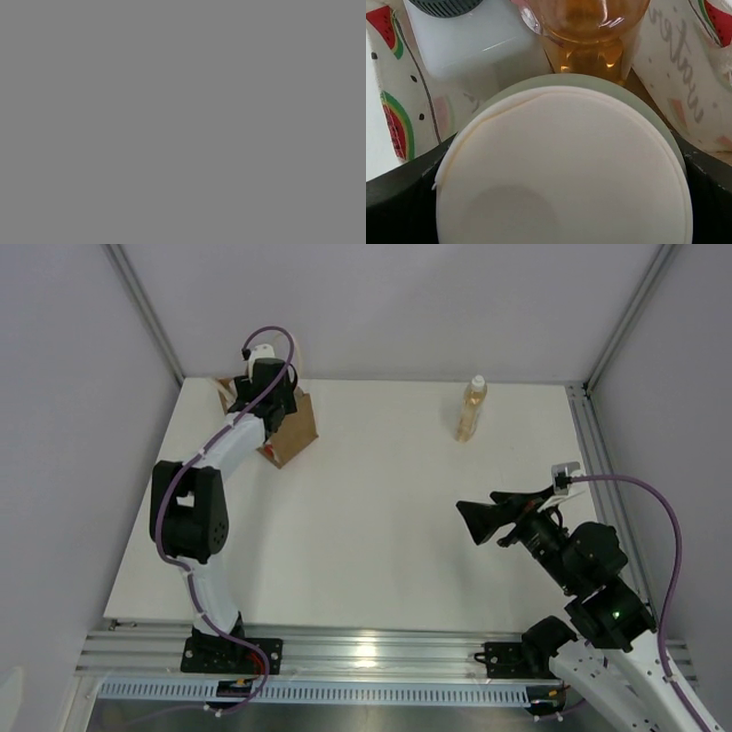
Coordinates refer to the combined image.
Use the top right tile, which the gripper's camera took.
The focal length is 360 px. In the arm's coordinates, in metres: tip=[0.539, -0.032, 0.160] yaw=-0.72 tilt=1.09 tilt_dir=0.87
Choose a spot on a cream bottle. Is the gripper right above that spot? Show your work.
Cream bottle: at (563, 197)
Spot straight below the gripper: (566, 130)
Gap right in the picture ~ 0.004 m
Gap up in the picture ~ -0.021 m
Picture right, in the arm's axes = (cos(yaw), sin(yaw)) = (cos(-0.72), sin(-0.72)) = (0.752, -0.659)
Picture up, in the arm's axes = (-sin(yaw), cos(yaw)) = (0.659, 0.752)
Move = gap right * picture right + gap up * picture up = 0.004 * (0.752, -0.659) + (-0.021) * (0.659, 0.752) = (-0.011, -0.018) m
Goal = tip + move = (0.539, -0.032) + (-0.011, -0.018) = (0.528, -0.050) m
Length of the move = sqrt((-0.011)**2 + (-0.018)**2) = 0.021 m
Lined up (within 0.02 m)? 0.021 >= 0.02, so no
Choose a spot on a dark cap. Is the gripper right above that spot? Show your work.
Dark cap: at (452, 2)
Spot straight below the gripper: (566, 130)
Gap right in the picture ~ -0.039 m
Gap up in the picture ~ 0.043 m
Picture right, in the arm's axes = (cos(yaw), sin(yaw)) = (cos(-0.72), sin(-0.72)) = (0.752, -0.659)
Picture up, in the arm's axes = (-sin(yaw), cos(yaw)) = (0.659, 0.752)
Move = gap right * picture right + gap up * picture up = -0.039 * (0.752, -0.659) + 0.043 * (0.659, 0.752) = (-0.001, 0.058) m
Goal = tip + move = (0.539, -0.032) + (-0.001, 0.058) = (0.538, 0.026) m
Length of the move = sqrt((-0.001)**2 + 0.058**2) = 0.058 m
Lined up (within 0.02 m)? 0.058 >= 0.02, so no
